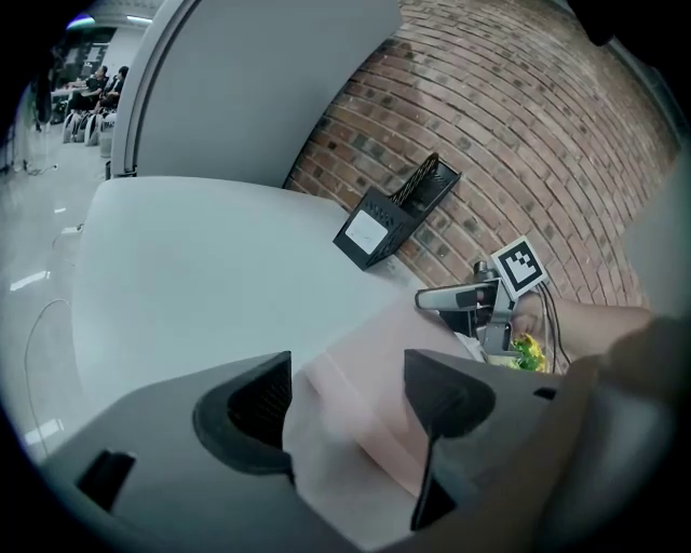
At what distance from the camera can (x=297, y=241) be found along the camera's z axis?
0.25 metres

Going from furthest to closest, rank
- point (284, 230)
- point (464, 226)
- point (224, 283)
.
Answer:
point (464, 226) → point (284, 230) → point (224, 283)

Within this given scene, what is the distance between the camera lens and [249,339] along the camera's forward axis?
11.3cm

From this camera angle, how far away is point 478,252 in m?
0.40

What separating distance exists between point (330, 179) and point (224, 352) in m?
0.61

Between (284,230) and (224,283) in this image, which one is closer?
(224,283)

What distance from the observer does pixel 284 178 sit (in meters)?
0.55

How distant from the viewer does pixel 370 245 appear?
11.08 inches

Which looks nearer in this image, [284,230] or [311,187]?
[284,230]

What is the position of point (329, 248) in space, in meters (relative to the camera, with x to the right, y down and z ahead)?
(-0.033, -0.047, 0.292)

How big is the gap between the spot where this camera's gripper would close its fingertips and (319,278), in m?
0.13

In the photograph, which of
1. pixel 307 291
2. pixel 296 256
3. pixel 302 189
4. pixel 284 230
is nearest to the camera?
pixel 307 291

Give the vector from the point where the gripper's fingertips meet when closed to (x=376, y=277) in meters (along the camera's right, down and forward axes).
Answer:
(0.049, -0.048, 0.213)

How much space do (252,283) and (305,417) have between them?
128 mm

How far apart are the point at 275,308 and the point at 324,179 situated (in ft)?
1.86

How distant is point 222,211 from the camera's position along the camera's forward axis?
190 mm

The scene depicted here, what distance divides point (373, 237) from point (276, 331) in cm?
21.1

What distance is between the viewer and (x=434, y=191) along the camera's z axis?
0.41 meters

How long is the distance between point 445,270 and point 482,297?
32.0 centimetres

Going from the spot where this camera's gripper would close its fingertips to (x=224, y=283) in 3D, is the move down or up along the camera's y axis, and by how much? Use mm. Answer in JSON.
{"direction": "up", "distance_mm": 45}

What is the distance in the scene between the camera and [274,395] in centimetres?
6.0

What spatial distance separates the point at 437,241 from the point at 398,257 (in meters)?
0.13

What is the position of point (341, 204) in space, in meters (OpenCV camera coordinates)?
(-0.023, -0.253, 0.560)

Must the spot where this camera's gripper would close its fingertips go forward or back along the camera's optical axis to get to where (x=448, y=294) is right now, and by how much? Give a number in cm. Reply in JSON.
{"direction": "forward", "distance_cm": 7.5}

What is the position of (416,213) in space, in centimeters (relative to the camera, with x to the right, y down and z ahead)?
(20.7, -18.6, 45.6)

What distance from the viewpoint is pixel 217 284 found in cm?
12.5

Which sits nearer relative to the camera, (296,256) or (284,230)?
(296,256)
